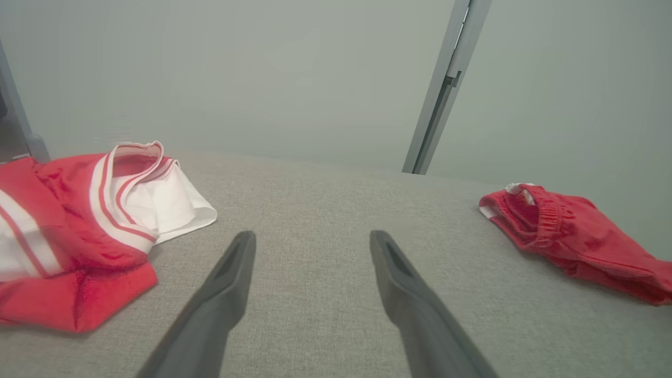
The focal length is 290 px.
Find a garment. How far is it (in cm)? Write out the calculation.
Pixel: (555, 225)
Edges: (571, 275), (603, 215)
Apparent size = sqrt((603 - 571)^2 + (275 - 215)^2) = 68 px
True size: about 6.2 cm
Distance from the camera = focal length * true size / apparent size = 290 * 6.2 / 68 = 26.4 cm
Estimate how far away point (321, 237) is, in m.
0.266
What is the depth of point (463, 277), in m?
0.245
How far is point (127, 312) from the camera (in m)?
0.182
